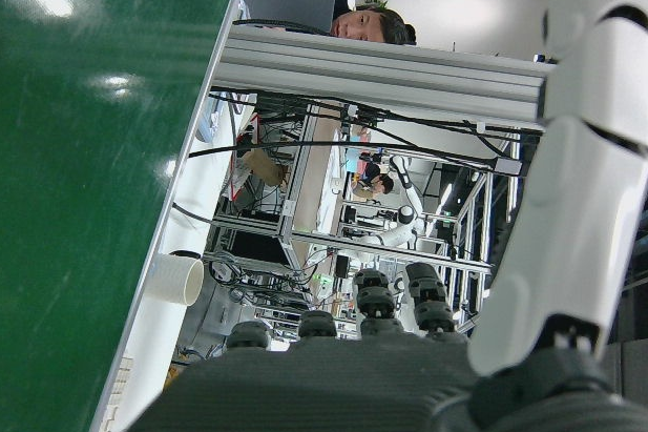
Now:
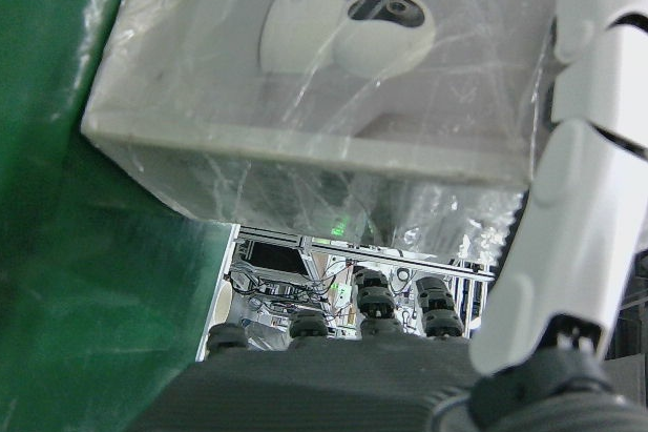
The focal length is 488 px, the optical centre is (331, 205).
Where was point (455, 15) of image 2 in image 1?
out of view
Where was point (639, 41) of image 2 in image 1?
moved
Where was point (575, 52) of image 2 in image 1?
moved
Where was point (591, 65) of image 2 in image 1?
moved
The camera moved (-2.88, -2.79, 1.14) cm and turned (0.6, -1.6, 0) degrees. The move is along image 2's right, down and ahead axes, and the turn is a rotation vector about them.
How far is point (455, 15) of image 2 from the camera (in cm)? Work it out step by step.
Match in image 1: out of view, so can't triangulate
Depth ≈ 11.2 cm
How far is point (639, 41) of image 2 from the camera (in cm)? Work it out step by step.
Match in image 1: it moved, so can't triangulate
Depth ≈ 7.6 cm
